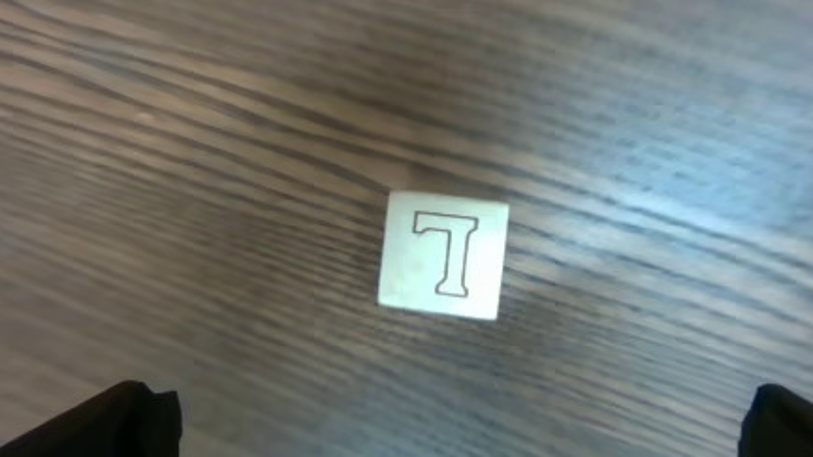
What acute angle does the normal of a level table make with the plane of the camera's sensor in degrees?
80 deg.
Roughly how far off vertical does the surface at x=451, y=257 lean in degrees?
90 deg.
